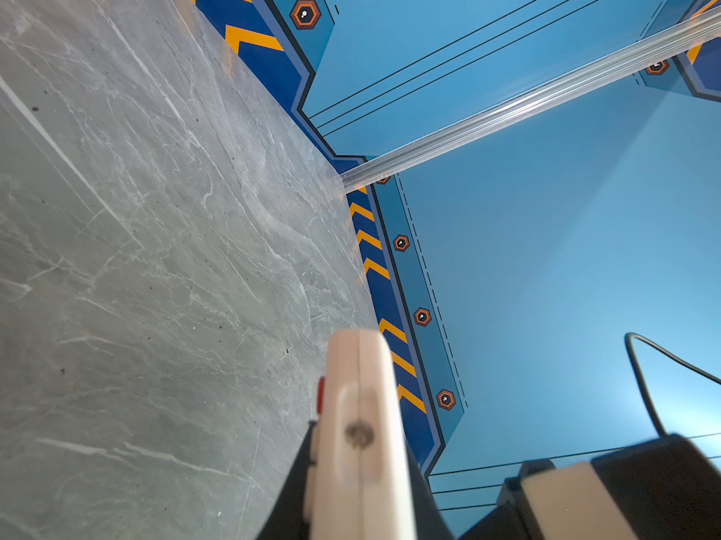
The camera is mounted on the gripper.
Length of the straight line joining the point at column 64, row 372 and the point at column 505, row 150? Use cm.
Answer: approximately 89.7 cm
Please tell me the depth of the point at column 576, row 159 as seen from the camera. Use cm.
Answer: approximately 74.0 cm
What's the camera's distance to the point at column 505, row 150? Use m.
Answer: approximately 0.792 m
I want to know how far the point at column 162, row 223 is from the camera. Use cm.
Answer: approximately 23.2 cm
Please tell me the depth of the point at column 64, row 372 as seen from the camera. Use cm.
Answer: approximately 15.1 cm
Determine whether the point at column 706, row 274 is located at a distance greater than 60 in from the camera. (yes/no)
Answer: no
